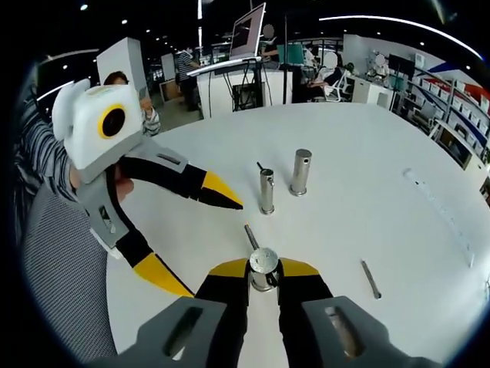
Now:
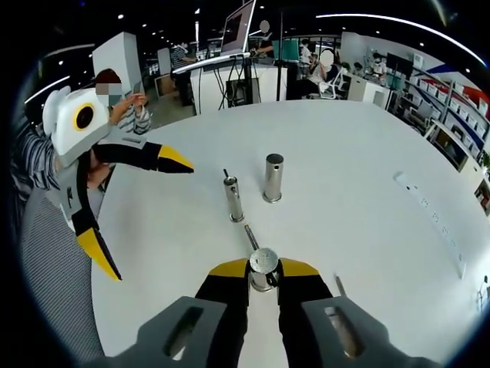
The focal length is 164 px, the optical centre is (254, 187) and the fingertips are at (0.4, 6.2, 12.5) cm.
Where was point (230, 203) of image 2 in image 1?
[264, 194]
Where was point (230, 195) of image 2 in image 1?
[265, 186]
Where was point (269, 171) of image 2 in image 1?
[298, 165]
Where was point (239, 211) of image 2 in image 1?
[270, 202]
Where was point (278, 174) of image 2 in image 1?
[306, 168]
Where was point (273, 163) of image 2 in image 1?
[303, 157]
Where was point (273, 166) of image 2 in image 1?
[302, 159]
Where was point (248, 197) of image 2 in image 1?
[277, 189]
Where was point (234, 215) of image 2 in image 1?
[265, 207]
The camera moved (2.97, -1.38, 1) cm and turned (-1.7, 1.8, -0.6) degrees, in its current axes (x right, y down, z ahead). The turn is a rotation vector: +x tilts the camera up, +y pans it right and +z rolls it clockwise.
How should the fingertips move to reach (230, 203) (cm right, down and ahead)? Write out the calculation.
Same point in image 1: (264, 194)
Lens distortion: small
With the camera's turn undone = (264, 194) rotated by (1.7, -1.8, 0.6) degrees = (259, 189)
Disparity in x = 259 − 230 = 29 px
Pixels from centre = 259 − 254 = 5 px
Depth = (focal length × move right − pixels from centre × move ahead) / disparity = (164 × 2.97 − 5 × 1) / 29 = (487.08 − 5) / 29 = 482.08 / 29 = 16.6 cm
Right of the camera = (x − centre x) × depth / focal length = (230 − 254) × 16.6 / 164 = -2.4 cm
Down from the camera = (y − centre y) × depth / focal length = (203 − 187) × 16.6 / 164 = 1.6 cm
From the fingertips = (right, down, depth) − fingertips = (-2.4, 1.6, 16.6) − (0.4, 6.2, 12.5) = (-2.8, -4.6, 4.1) cm
Between the fingers? no
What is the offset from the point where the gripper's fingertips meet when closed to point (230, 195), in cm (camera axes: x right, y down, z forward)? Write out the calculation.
Same point in image 1: (265, 186)
Lens distortion: small
With the camera's turn undone = (265, 186) rotated by (1.7, -1.8, 0.6) degrees = (260, 181)
Disparity in x = 260 − 230 = 30 px
Pixels from centre = 260 − 254 = 6 px
Depth = (focal length × move right − pixels from centre × move ahead) / disparity = (164 × 2.97 − 6 × 1) / 30 = (487.08 − 6) / 30 = 481.08 / 30 = 16.0 cm
Right of the camera = (x − centre x) × depth / focal length = (230 − 254) × 16.0 / 164 = -2.3 cm
Down from the camera = (y − centre y) × depth / focal length = (195 − 187) × 16.0 / 164 = 0.8 cm
From the fingertips = (right, down, depth) − fingertips = (-2.3, 0.8, 16.0) − (0.4, 6.2, 12.5) = (-2.7, -5.4, 3.5) cm
Between the fingers? no
